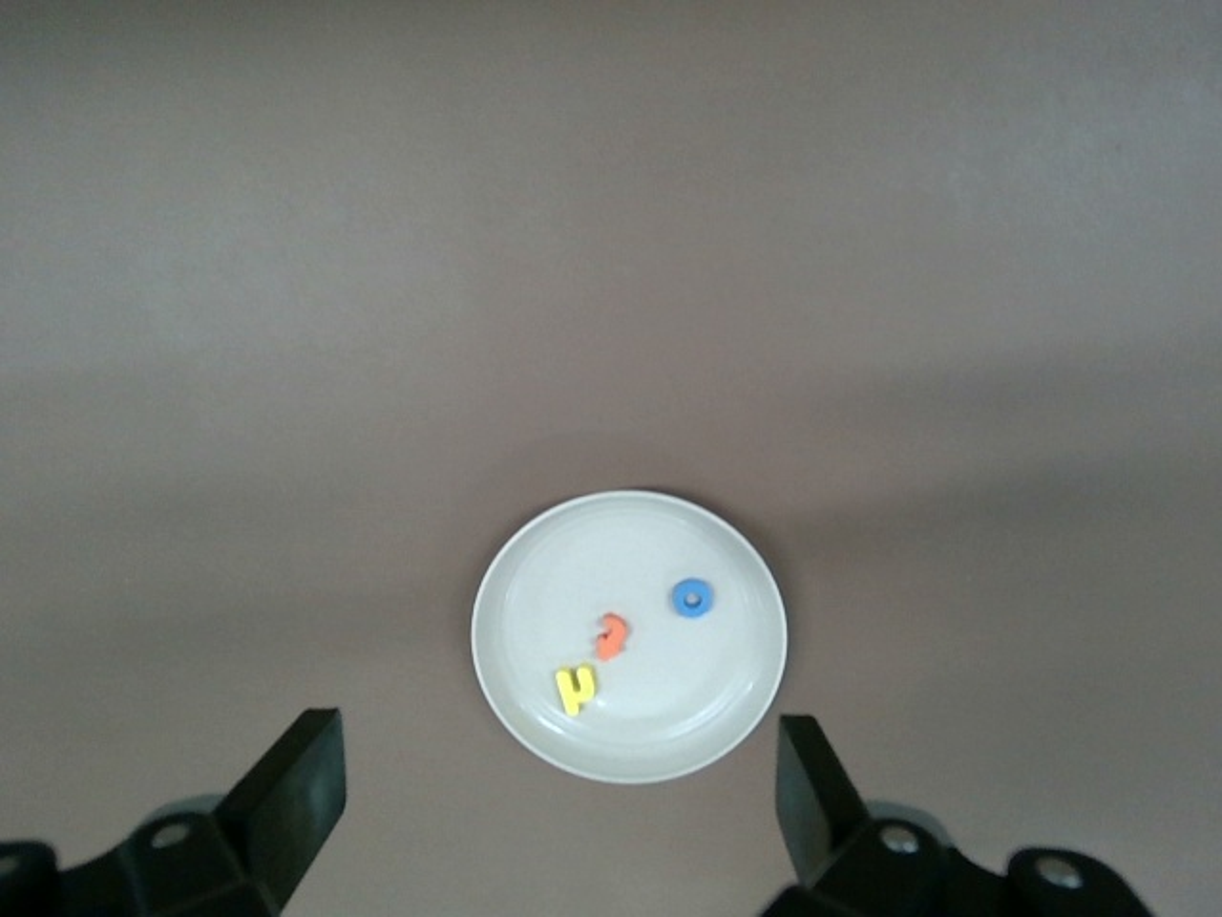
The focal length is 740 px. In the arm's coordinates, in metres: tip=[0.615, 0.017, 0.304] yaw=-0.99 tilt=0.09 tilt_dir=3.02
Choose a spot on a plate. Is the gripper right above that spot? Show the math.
Plate: at (669, 688)
Spot straight below the gripper: (620, 468)
Error right in the image ≈ 0.030 m
Error up in the image ≈ -0.149 m
Image right, in the arm's axes = (cos(yaw), sin(yaw)) = (cos(-0.99), sin(-0.99)) = (0.549, -0.836)
Image up, in the arm's axes = (-sin(yaw), cos(yaw)) = (0.836, 0.549)
Move = error right · image right + error up · image up = 0.030 · (0.549, -0.836) + (-0.149) · (0.836, 0.549) = (-0.108, -0.107) m
New position = tip + move = (0.615, 0.017) + (-0.108, -0.107) = (0.507, -0.090) m
Length of the move = √((-0.108)² + (-0.107)²) = 0.152 m
Lined up (within 0.02 m)? 0.152 ≥ 0.02, so no
